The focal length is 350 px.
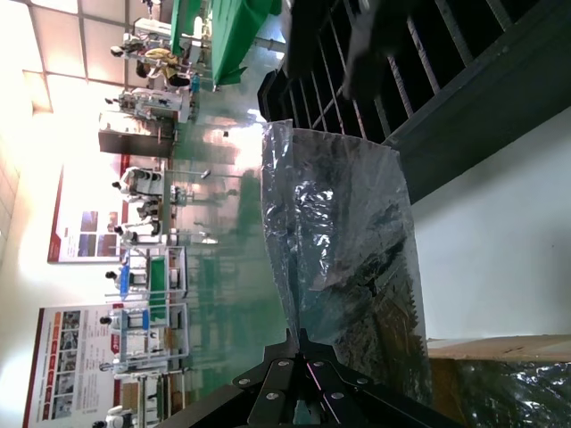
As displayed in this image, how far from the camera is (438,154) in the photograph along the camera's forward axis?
403 mm

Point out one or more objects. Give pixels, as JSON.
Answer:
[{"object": "graphics card", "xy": [379, 295]}]

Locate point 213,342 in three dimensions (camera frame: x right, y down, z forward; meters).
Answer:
(-0.960, 1.805, 4.826)

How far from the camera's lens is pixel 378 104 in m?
0.43

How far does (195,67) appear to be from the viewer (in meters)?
5.68

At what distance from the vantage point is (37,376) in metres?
5.88

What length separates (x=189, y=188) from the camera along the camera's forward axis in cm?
645.3

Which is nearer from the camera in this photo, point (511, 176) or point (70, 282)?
point (511, 176)

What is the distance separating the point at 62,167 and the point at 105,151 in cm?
91.9

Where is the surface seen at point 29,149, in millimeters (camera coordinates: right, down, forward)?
(-4978, -1238, 6808)

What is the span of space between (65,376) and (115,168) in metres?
3.93

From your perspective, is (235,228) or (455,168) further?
(235,228)

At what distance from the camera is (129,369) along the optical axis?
19.329ft

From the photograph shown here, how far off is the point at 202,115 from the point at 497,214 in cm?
594.9

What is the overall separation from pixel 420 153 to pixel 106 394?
24.083 ft

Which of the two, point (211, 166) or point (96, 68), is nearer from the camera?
point (211, 166)

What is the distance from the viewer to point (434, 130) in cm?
35.2

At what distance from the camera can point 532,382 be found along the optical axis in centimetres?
34.3
